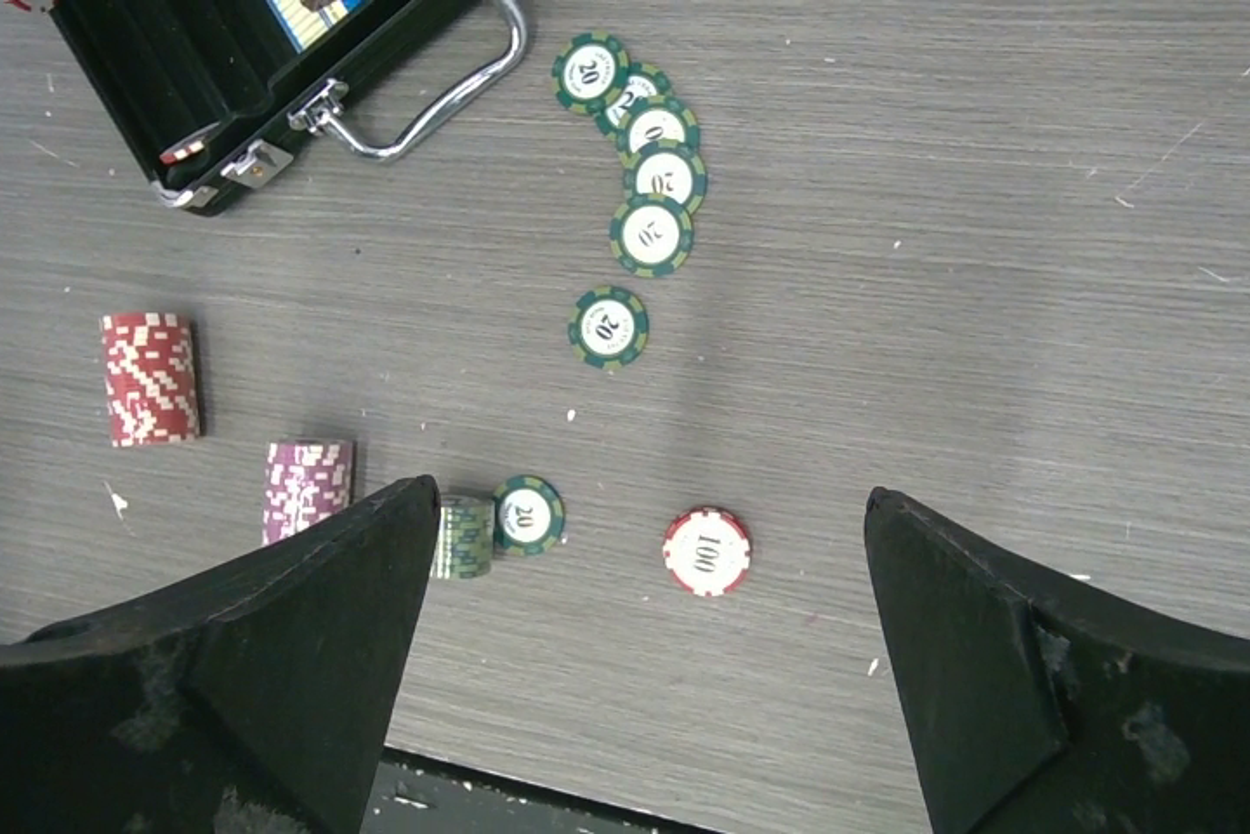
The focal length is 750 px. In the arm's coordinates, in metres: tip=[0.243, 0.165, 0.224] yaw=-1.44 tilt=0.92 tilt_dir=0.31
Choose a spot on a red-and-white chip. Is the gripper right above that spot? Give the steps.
Red-and-white chip: at (709, 548)
Going straight down, the gripper lands at: (753, 464)
Gap right in the image ≈ -0.019 m
Gap up in the image ≈ -0.039 m
Image right, in the arm's axes = (cos(yaw), sin(yaw)) = (cos(-1.44), sin(-1.44)) = (0.130, -0.991)
Image up, in the arm's axes = (-sin(yaw), cos(yaw)) = (0.991, 0.130)
Move = gap right * image right + gap up * image up = -0.019 * (0.130, -0.991) + (-0.039) * (0.991, 0.130) = (-0.041, 0.014) m
Target = tip + move = (0.243, 0.165) + (-0.041, 0.014) = (0.202, 0.179) m
Length of the move = sqrt((-0.041)^2 + 0.014^2) = 0.043 m
Lined up (within 0.02 m)? 0.043 >= 0.02, so no
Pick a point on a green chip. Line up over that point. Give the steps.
Green chip: at (592, 65)
Going straight down, the gripper lands at: (753, 464)
Gap right in the image ≈ -0.078 m
Gap up in the image ≈ 0.193 m
Image right, in the arm's axes = (cos(yaw), sin(yaw)) = (cos(-1.44), sin(-1.44)) = (0.130, -0.991)
Image up, in the arm's axes = (-sin(yaw), cos(yaw)) = (0.991, 0.130)
Move = gap right * image right + gap up * image up = -0.078 * (0.130, -0.991) + 0.193 * (0.991, 0.130) = (0.181, 0.102) m
Target = tip + move = (0.243, 0.165) + (0.181, 0.102) = (0.424, 0.267) m
Length of the move = sqrt(0.181^2 + 0.102^2) = 0.208 m
Already lined up (within 0.02 m)? 0.208 >= 0.02, so no
